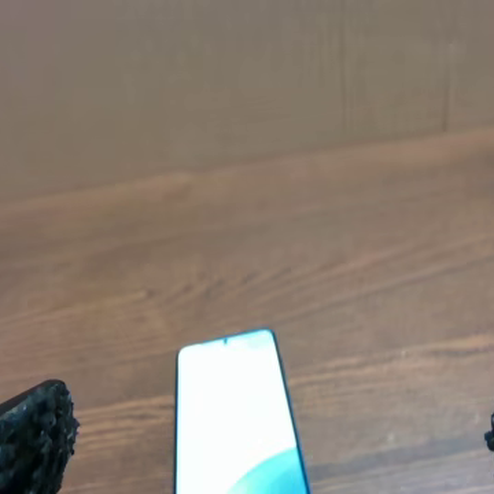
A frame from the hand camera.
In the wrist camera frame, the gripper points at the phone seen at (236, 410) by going down.
